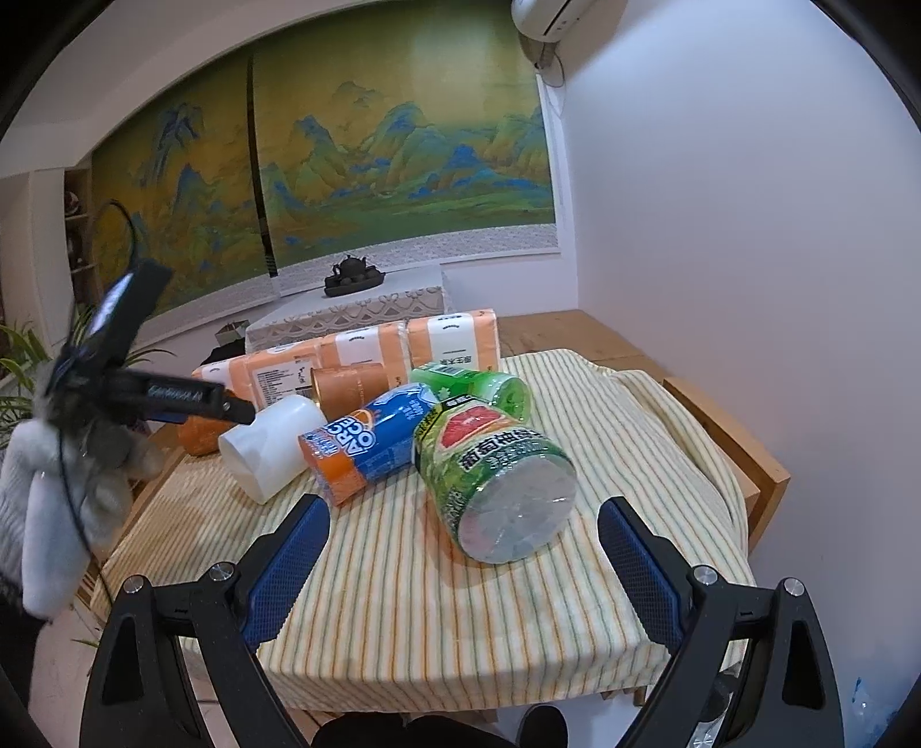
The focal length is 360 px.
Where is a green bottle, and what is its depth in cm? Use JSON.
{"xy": [506, 393], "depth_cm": 30.9}
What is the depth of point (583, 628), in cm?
16.2
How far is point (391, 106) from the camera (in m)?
1.27
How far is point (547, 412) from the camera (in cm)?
37.6
